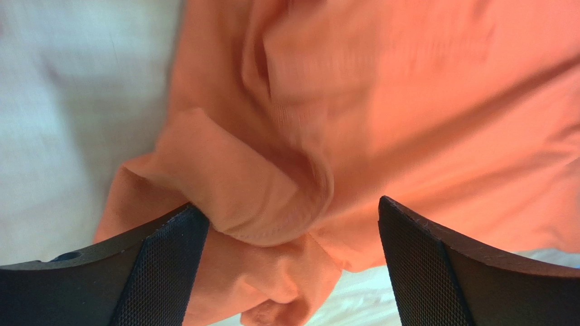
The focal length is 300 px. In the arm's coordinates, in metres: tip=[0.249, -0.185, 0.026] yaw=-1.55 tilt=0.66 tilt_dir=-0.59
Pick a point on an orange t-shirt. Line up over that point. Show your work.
Orange t-shirt: pixel (408, 102)
Where the gripper would land: (289, 200)
Error right in the picture ~ 0.086 m
Error up in the picture ~ 0.044 m
Picture right, in the arm's axes = (cos(yaw), sin(yaw)) = (cos(-1.55), sin(-1.55)) = (0.021, -1.000)
Picture up, in the arm's axes = (-sin(yaw), cos(yaw)) = (1.000, 0.021)
Move = error right * picture right + error up * picture up = 0.086 * (0.021, -1.000) + 0.044 * (1.000, 0.021) = (0.046, -0.085) m
Target = tip + move = (0.249, -0.185) + (0.046, -0.085) = (0.295, -0.270) m
Length of the move = sqrt(0.046**2 + (-0.085)**2) = 0.097 m
Lined up before the move (within 0.02 m)? 0.097 >= 0.02, so no
